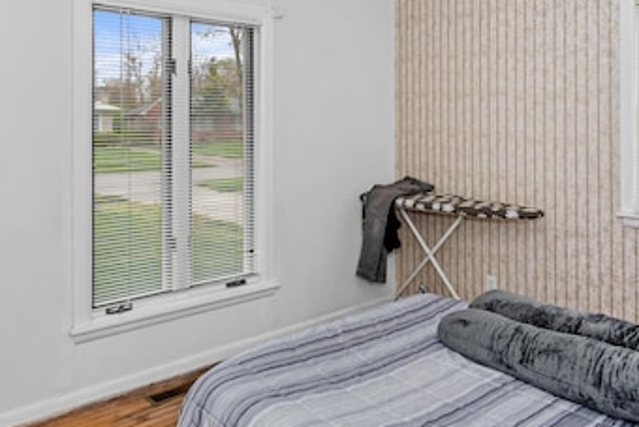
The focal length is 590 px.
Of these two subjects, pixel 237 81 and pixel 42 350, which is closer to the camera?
pixel 42 350

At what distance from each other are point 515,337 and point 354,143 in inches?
91.3

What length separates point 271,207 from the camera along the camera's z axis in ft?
12.2

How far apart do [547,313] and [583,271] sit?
1291 millimetres

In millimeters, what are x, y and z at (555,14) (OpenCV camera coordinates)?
(1387, -1169, 3229)

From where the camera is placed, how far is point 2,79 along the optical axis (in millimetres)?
2743

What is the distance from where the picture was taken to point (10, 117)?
2.79 meters

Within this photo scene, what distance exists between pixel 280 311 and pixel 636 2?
2.76m

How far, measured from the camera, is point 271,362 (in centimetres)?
210

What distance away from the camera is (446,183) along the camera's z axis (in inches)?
158

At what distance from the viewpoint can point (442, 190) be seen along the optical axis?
404 centimetres

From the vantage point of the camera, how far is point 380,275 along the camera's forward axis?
160 inches

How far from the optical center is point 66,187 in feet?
9.75

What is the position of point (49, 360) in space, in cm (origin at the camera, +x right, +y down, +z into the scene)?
(-127, 68, 304)

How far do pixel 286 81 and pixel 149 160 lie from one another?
99 centimetres

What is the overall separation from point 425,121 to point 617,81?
1392mm

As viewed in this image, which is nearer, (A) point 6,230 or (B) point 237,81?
(A) point 6,230

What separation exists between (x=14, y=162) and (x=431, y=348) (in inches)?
80.3

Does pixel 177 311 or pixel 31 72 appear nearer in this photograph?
pixel 31 72

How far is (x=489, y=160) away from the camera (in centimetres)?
371

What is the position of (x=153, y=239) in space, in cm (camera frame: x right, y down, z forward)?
(-90, 13, 337)
